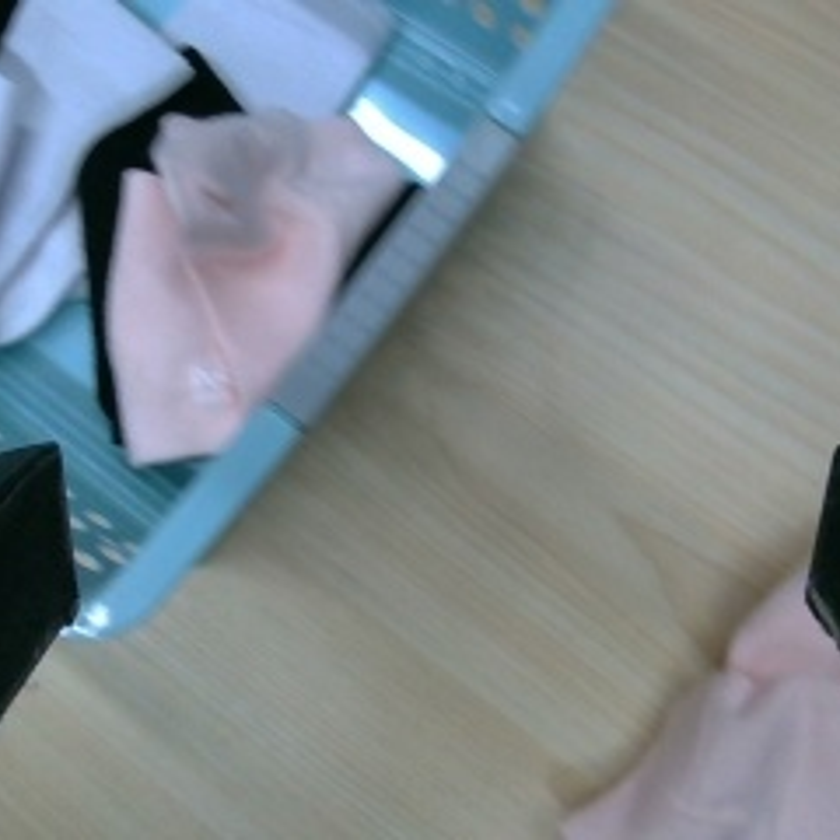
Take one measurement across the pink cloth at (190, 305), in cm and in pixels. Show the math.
Physical span ≈ 10.5 cm
Edges: (123, 420), (299, 121)
Apparent span = √((299 - 123)² + (420 - 121)²) = 347 px
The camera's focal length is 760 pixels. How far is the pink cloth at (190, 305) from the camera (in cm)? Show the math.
Depth = focal length · physical span / apparent span = 760 · 10.5 / 347 = 23.0 cm
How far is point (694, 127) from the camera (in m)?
0.246
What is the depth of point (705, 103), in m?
0.247
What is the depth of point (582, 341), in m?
0.240
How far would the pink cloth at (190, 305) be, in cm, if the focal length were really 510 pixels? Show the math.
Depth = focal length · physical span / apparent span = 510 · 10.5 / 347 = 15.4 cm
